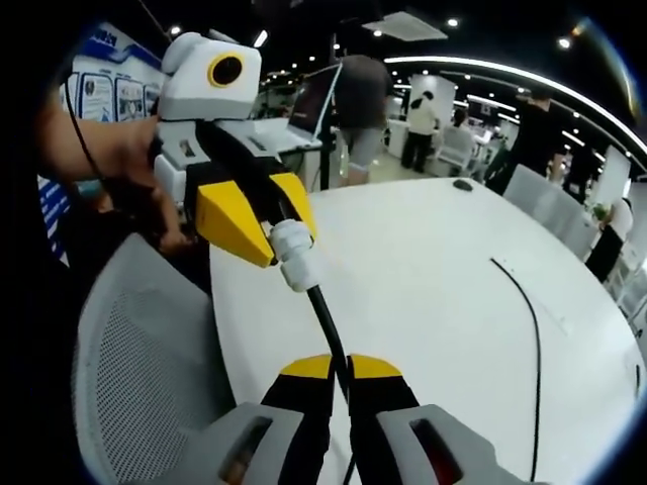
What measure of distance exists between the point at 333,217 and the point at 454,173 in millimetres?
3132

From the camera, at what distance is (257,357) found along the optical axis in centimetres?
23.8

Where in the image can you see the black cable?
[326,314]

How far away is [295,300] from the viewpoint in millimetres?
316

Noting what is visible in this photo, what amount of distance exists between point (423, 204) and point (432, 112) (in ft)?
10.487

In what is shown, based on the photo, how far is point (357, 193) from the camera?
2.056 ft

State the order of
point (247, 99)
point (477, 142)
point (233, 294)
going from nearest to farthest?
point (247, 99) < point (233, 294) < point (477, 142)

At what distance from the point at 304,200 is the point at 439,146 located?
11.813 ft

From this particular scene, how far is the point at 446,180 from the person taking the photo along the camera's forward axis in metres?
0.848

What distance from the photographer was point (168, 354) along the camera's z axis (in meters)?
0.177

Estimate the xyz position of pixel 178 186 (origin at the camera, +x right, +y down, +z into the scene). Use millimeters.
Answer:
(-81, -34, 87)

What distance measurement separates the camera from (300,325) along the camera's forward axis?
28.1cm

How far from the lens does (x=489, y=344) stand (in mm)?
252

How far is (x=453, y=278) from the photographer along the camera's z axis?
367mm

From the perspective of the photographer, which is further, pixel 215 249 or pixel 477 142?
pixel 477 142

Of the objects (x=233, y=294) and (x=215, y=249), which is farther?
(x=215, y=249)

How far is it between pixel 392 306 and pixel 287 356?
0.172m

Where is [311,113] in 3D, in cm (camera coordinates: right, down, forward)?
(-6.2, -40.2, 52.8)

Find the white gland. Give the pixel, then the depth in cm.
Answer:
(294,254), 9.1 cm
